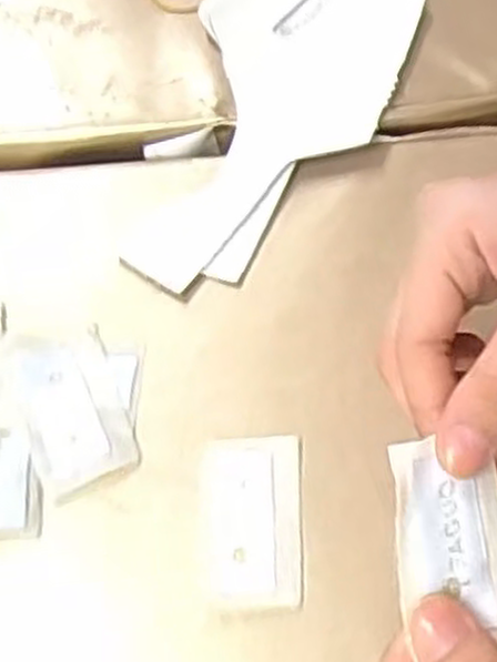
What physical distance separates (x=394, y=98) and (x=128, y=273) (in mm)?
135

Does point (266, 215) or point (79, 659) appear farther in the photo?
point (266, 215)

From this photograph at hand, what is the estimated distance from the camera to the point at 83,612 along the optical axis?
322 mm

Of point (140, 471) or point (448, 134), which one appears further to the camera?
point (448, 134)

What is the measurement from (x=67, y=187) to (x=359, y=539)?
18.6 cm

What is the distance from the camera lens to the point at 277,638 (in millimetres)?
312

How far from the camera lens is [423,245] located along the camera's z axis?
256mm

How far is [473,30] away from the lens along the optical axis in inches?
15.10

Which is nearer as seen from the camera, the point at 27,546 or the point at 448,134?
the point at 27,546

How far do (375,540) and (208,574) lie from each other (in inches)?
2.29

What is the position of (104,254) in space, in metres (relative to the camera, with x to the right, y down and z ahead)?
(-0.058, -0.032, 0.365)

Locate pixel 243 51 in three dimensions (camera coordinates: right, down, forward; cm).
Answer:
(-0.3, -12.5, 38.2)

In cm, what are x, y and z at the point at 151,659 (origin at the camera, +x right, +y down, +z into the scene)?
(-3.0, 10.3, 31.3)

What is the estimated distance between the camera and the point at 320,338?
1.137ft

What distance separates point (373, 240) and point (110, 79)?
138 millimetres

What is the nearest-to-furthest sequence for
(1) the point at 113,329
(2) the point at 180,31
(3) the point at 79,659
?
(3) the point at 79,659, (1) the point at 113,329, (2) the point at 180,31

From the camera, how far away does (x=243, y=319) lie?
13.77 inches

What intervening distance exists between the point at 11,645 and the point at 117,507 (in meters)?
0.052

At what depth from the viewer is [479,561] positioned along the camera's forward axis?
244 mm

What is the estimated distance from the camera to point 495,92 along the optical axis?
1.220 ft

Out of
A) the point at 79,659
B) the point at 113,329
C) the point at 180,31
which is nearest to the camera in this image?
the point at 79,659

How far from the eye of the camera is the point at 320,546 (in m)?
0.322

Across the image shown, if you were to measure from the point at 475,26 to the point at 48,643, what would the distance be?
0.300m
